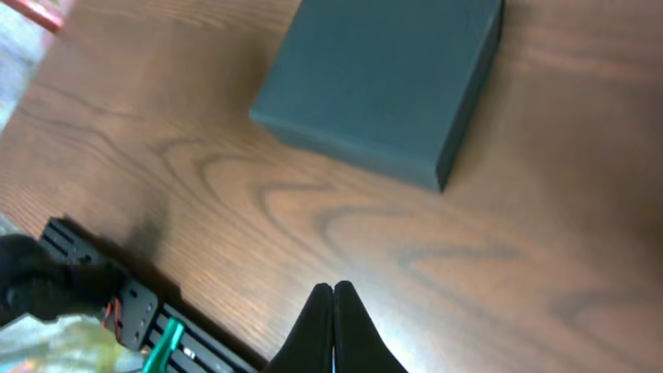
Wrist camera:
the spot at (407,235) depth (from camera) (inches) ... 13
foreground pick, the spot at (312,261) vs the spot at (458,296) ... spot at (458,296)
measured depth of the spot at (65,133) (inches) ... 25
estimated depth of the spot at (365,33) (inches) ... 13
